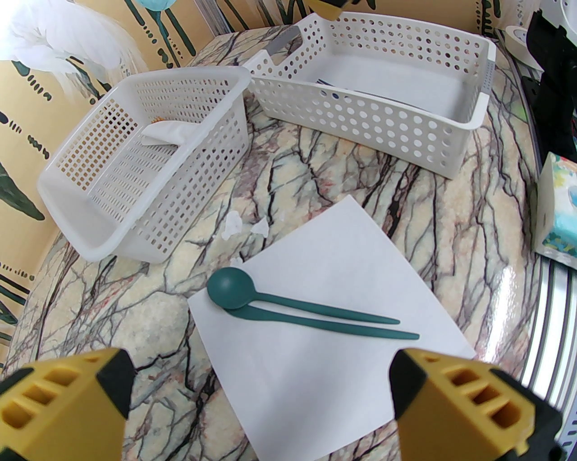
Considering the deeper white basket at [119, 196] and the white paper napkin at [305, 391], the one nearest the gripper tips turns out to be the white paper napkin.
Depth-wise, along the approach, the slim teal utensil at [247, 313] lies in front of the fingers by 0.140 meters.
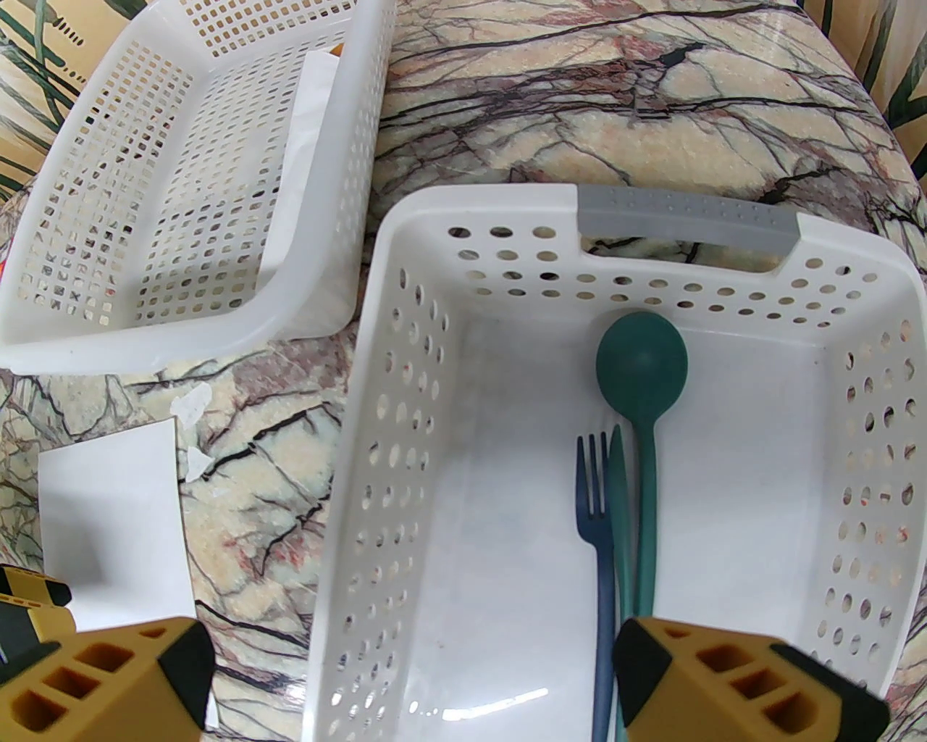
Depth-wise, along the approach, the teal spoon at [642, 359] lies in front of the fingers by 0.111 meters.
